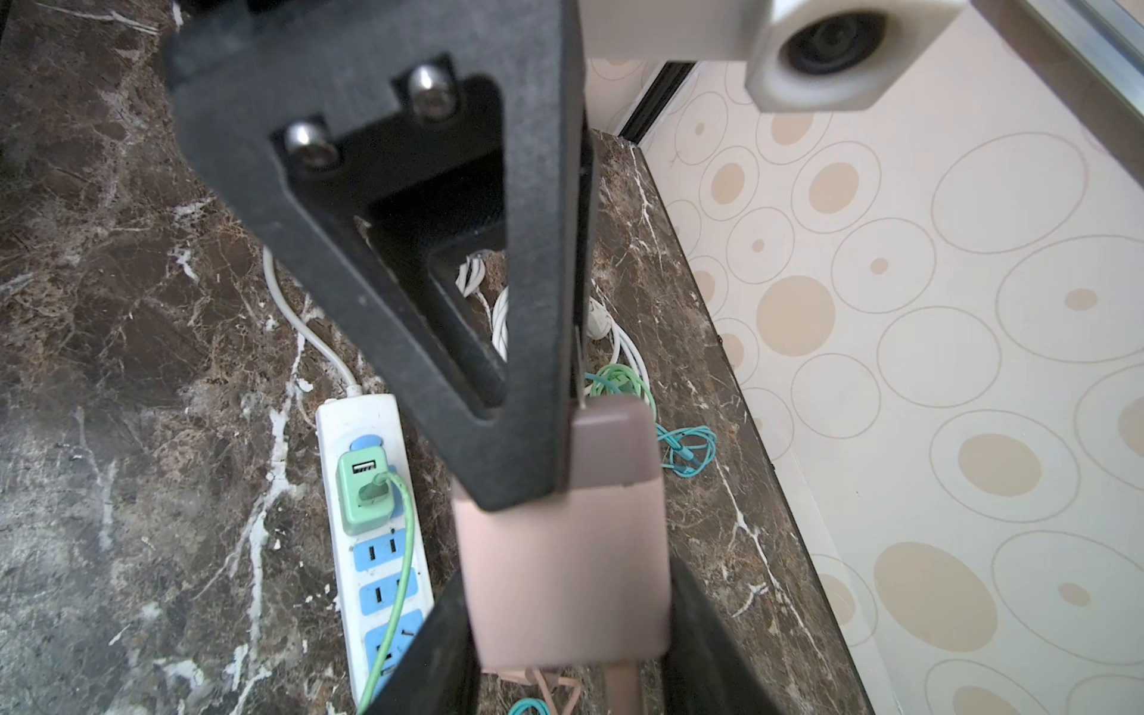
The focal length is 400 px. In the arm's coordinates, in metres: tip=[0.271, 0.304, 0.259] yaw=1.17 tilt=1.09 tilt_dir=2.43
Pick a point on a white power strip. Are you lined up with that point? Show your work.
White power strip: at (367, 555)
Going straight down, the gripper lands at: (567, 582)
Gap right in the image ~ -0.024 m
Gap up in the image ~ 0.025 m
Image right, in the arm's axes = (cos(yaw), sin(yaw)) = (cos(1.17), sin(1.17)) = (0.390, 0.921)
Image up, in the arm's axes = (-sin(yaw), cos(yaw)) = (-0.921, 0.390)
Move = gap right * image right + gap up * image up = -0.024 * (0.390, 0.921) + 0.025 * (-0.921, 0.390) = (-0.032, -0.012) m
Goal = tip + move = (0.271, 0.304) + (-0.032, -0.012) = (0.239, 0.292) m
Distance to move = sqrt((-0.032)**2 + (-0.012)**2) = 0.034 m
Lined up (within 0.02 m)? 0.034 >= 0.02, so no
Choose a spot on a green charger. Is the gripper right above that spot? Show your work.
Green charger: at (363, 465)
Going straight down, the gripper lands at: (567, 582)
Gap right in the image ~ -0.041 m
Gap up in the image ~ 0.065 m
Image right, in the arm's axes = (cos(yaw), sin(yaw)) = (cos(1.17), sin(1.17)) = (0.390, 0.921)
Image up, in the arm's axes = (-sin(yaw), cos(yaw)) = (-0.921, 0.390)
Move = gap right * image right + gap up * image up = -0.041 * (0.390, 0.921) + 0.065 * (-0.921, 0.390) = (-0.076, -0.012) m
Goal = tip + move = (0.271, 0.304) + (-0.076, -0.012) = (0.195, 0.292) m
Distance to move = sqrt((-0.076)**2 + (-0.012)**2) = 0.077 m
Lined up (within 0.02 m)? 0.077 >= 0.02, so no
